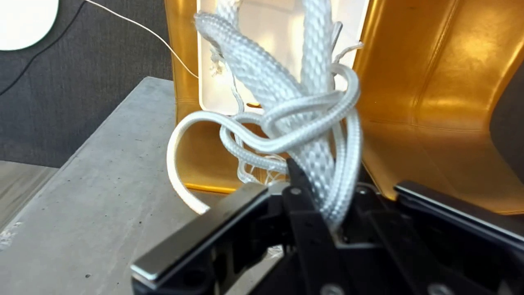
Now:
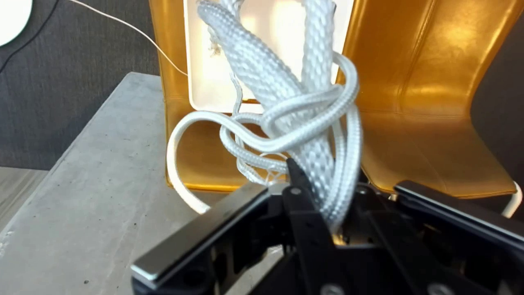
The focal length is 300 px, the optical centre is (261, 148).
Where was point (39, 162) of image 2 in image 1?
[55, 160]
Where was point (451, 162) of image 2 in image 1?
[467, 177]
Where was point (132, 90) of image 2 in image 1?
[148, 93]
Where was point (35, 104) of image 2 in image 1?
[55, 104]
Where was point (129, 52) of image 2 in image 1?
[147, 57]
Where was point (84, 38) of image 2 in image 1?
[105, 42]
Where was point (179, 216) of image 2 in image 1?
[184, 216]
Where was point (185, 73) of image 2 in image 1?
[196, 76]
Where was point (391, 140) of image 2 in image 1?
[404, 151]
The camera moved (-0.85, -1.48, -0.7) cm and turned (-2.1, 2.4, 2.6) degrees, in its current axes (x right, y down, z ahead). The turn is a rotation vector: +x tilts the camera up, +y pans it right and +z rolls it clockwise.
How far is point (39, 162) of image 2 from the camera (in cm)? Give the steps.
Same point in image 1: (55, 160)
Lens distortion: small
Corrected for the turn = (55, 160) rotated by (2.1, -2.4, -2.6) degrees = (37, 159)
Shift in y = 159 − 162 = -3 px, too small to triangulate
Depth by eye ≈ 179.0 cm
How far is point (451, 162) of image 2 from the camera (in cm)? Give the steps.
Same point in image 1: (467, 177)
Lens distortion: small
Corrected for the turn = (467, 177) rotated by (2.1, -2.4, -2.6) degrees = (449, 156)
Shift in y = 156 − 162 = -6 px, too small to triangulate
Depth by eye ≈ 72.2 cm
